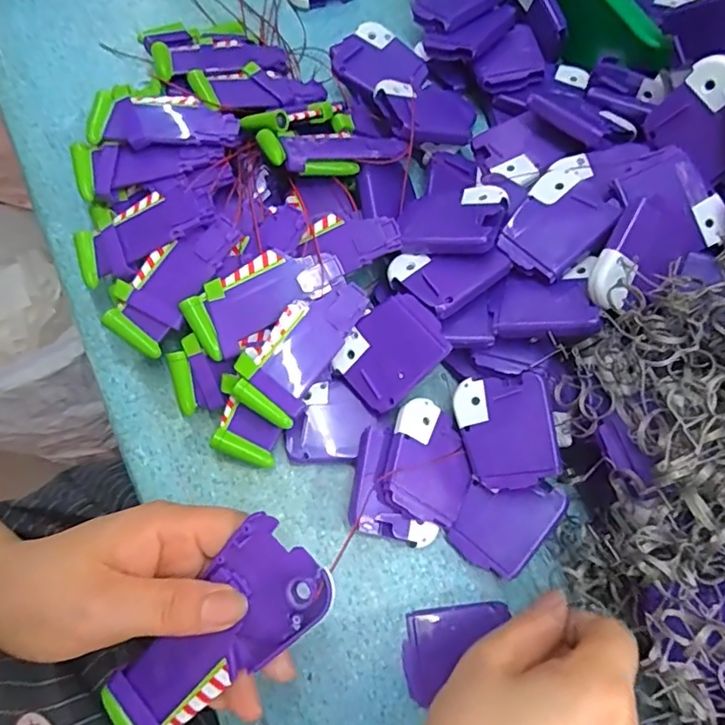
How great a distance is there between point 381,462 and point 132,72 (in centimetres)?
35.2

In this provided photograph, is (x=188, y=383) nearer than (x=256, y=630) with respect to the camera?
No

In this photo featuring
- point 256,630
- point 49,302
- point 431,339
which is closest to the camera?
point 256,630

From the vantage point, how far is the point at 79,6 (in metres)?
0.434

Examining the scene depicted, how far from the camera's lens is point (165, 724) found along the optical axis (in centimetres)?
24.6

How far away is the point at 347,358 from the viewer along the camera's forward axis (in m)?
0.325

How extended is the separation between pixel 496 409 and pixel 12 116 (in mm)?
397

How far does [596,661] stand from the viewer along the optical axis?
0.712ft

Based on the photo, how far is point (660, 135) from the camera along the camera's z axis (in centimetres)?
32.3

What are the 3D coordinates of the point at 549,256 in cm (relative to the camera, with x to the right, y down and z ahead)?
(10.3, -5.8, 30.6)

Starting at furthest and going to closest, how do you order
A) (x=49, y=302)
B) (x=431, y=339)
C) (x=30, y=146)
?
(x=49, y=302), (x=30, y=146), (x=431, y=339)

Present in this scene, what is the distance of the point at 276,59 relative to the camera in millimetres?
395

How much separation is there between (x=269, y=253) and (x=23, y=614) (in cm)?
20.5

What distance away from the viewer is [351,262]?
0.326 meters

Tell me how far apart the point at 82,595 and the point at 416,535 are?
164 millimetres

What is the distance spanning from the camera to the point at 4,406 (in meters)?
0.670

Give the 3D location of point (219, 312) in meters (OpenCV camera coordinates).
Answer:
(-0.080, -0.028, 0.311)

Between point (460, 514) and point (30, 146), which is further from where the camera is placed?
point (30, 146)

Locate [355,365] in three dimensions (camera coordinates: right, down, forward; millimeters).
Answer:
(-4, 2, 321)

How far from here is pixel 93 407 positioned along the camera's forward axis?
2.390ft

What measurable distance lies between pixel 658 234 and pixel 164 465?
30.2cm

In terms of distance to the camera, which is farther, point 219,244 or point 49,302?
point 49,302

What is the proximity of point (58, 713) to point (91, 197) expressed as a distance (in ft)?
0.928
